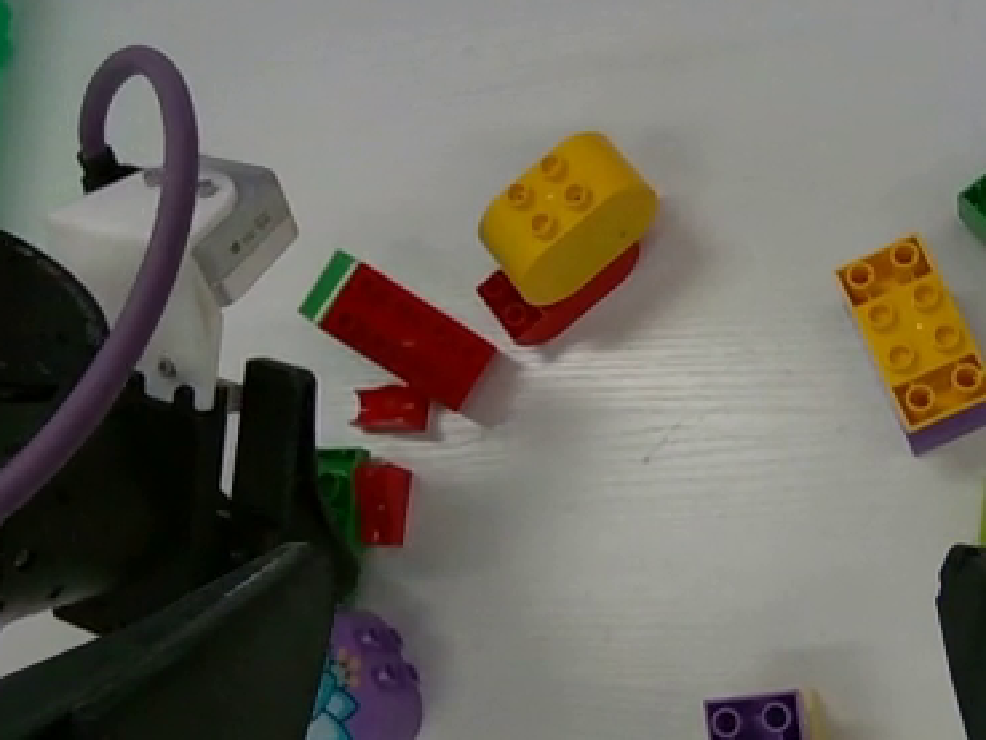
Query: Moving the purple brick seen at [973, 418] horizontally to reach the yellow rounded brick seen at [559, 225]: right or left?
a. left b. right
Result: a.
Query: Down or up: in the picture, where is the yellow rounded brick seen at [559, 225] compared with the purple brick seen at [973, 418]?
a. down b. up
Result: b.
